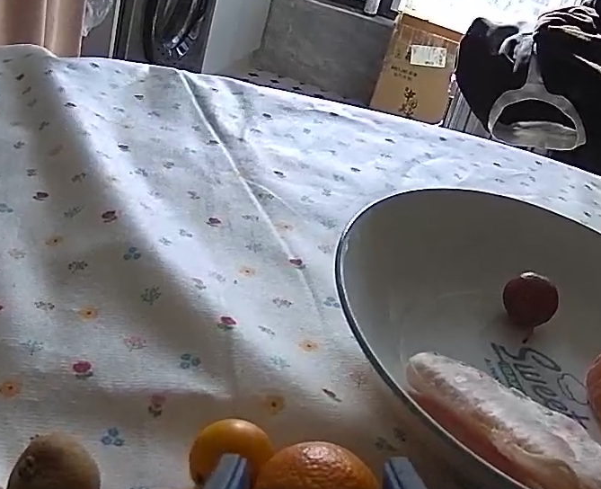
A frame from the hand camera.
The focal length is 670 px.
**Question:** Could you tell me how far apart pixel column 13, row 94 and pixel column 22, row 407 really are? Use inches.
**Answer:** About 10.3 inches.

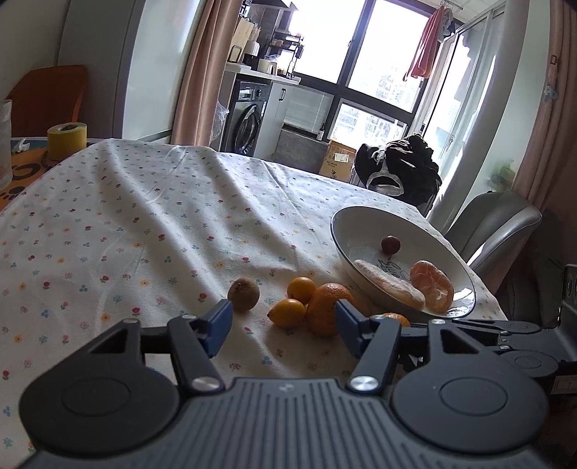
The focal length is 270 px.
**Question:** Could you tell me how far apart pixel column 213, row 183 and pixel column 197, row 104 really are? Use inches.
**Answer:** About 35.6 inches.

